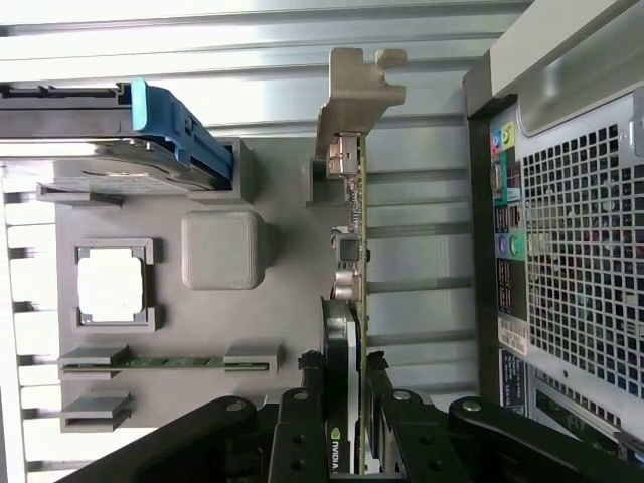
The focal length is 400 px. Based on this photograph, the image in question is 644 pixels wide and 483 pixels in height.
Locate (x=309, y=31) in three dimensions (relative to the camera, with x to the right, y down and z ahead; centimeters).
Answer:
(-0.8, -15.5, 28.4)

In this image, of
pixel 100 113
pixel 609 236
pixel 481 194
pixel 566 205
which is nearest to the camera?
pixel 100 113

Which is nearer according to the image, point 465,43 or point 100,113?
point 100,113

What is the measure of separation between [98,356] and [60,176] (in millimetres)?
136

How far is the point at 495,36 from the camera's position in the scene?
28.3 cm

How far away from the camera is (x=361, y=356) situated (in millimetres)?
140

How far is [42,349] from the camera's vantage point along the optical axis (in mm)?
292

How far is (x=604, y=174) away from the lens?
169 millimetres

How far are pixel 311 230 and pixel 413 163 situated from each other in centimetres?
8.8

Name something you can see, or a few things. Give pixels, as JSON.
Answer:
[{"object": "upright gpu", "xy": [353, 232]}]

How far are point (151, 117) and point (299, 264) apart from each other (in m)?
0.174

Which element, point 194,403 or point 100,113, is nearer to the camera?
point 100,113

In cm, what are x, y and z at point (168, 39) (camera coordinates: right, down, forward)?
(-11.1, -15.0, 28.5)

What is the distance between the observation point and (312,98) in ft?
0.936

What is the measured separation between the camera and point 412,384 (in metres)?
0.292

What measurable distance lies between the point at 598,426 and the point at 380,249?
160 mm

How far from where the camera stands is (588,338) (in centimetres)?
18.5

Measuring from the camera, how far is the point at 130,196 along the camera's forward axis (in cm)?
28.1
